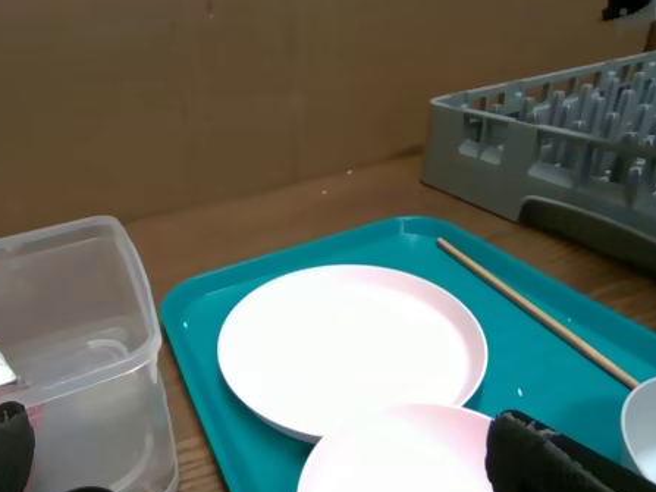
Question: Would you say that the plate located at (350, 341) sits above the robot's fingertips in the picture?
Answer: Yes.

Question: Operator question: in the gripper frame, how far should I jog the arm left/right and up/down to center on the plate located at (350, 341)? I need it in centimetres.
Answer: 6.6 centimetres right; 14.1 centimetres down.

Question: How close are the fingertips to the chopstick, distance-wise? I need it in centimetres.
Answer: ~34.8 centimetres.

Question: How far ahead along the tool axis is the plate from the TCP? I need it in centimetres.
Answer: ~22.7 centimetres.

